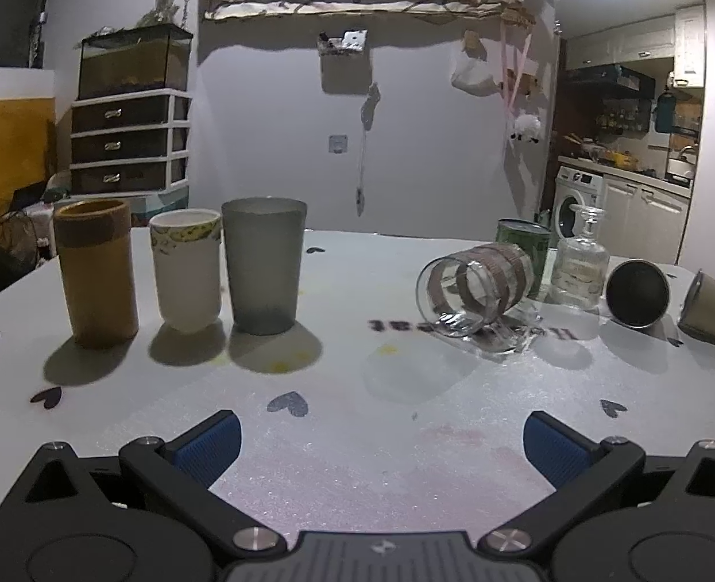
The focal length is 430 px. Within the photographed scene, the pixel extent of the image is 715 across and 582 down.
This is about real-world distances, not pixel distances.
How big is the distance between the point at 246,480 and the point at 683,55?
250.9 centimetres

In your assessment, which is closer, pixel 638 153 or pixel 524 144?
pixel 524 144

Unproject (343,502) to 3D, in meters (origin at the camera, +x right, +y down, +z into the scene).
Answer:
(-0.008, 0.108, 0.202)

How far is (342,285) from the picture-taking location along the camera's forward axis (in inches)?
19.10

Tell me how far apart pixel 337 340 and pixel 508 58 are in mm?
1124

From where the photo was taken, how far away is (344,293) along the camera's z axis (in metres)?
0.47

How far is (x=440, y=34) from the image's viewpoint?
1.07 meters

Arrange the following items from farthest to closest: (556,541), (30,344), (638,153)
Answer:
(638,153) → (30,344) → (556,541)

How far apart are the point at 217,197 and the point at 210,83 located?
0.36 metres

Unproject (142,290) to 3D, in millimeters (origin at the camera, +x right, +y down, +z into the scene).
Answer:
(-241, -3, 437)

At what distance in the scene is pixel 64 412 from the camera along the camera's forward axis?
0.24 meters

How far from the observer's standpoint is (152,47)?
91.4 centimetres

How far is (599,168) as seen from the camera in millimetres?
2402

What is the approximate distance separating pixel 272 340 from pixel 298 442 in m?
0.13

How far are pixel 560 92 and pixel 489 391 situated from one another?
3.40 m

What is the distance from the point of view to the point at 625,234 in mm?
2136

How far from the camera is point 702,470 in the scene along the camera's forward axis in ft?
0.22

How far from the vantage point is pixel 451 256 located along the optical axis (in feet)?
1.20

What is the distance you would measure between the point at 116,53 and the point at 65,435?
1131 millimetres

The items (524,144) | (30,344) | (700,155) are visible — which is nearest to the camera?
(30,344)

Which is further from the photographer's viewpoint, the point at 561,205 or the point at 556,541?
the point at 561,205

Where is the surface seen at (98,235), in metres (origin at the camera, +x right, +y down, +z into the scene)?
(-0.202, -0.045, 0.289)

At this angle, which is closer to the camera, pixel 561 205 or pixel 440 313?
pixel 440 313
